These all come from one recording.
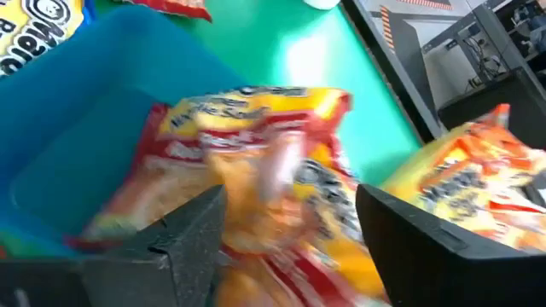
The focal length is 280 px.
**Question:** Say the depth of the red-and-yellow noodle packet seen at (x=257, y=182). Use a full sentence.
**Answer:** Looking through the camera, the red-and-yellow noodle packet seen at (x=257, y=182) is about 4.7 inches away.

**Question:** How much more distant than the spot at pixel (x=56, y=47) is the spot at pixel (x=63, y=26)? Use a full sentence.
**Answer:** The depth gap between the spot at pixel (x=56, y=47) and the farther spot at pixel (x=63, y=26) is 1.6 inches.

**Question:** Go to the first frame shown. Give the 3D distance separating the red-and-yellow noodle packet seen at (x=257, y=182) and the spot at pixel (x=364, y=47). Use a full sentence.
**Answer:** Going straight from the red-and-yellow noodle packet seen at (x=257, y=182) to the spot at pixel (x=364, y=47) covers 13.8 inches.

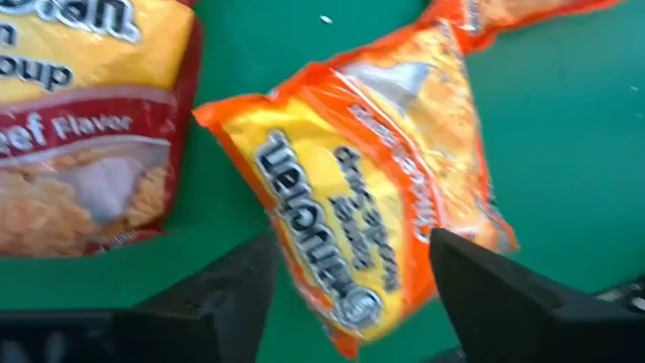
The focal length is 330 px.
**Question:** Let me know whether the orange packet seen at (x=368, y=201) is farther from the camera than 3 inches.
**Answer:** yep

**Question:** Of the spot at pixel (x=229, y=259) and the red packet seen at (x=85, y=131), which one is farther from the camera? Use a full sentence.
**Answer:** From the camera's viewpoint, the farther of the red packet seen at (x=85, y=131) and the spot at pixel (x=229, y=259) is the red packet seen at (x=85, y=131).

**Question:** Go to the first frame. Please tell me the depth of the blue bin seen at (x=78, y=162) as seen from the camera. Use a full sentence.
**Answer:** The estimated depth of the blue bin seen at (x=78, y=162) from the camera is 6.6 inches.

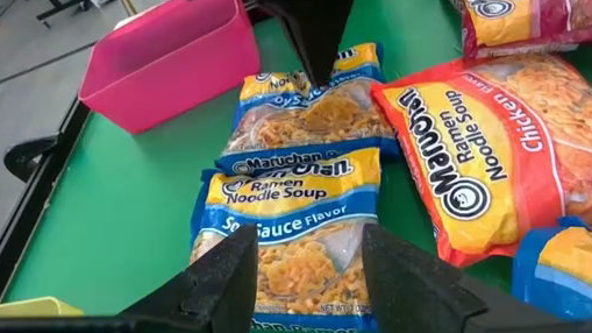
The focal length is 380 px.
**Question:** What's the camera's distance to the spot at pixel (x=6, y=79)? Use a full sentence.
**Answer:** The range from the camera to the spot at pixel (x=6, y=79) is 129.8 inches.

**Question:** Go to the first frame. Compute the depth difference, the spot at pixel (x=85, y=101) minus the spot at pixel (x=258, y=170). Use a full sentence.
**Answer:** The front-to-back separation from the spot at pixel (x=258, y=170) back to the spot at pixel (x=85, y=101) is 2.1 inches.

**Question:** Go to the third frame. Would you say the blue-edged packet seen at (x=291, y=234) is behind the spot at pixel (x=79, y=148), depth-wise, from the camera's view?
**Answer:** nope

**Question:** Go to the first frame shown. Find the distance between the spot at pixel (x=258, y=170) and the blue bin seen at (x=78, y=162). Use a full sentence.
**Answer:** A straight line from the spot at pixel (x=258, y=170) to the blue bin seen at (x=78, y=162) would be 4.8 inches long.

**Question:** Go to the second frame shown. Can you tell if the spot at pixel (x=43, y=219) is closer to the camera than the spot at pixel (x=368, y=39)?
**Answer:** yep

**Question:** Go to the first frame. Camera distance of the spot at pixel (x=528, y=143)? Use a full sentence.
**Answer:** The depth of the spot at pixel (x=528, y=143) is 76.4 inches.

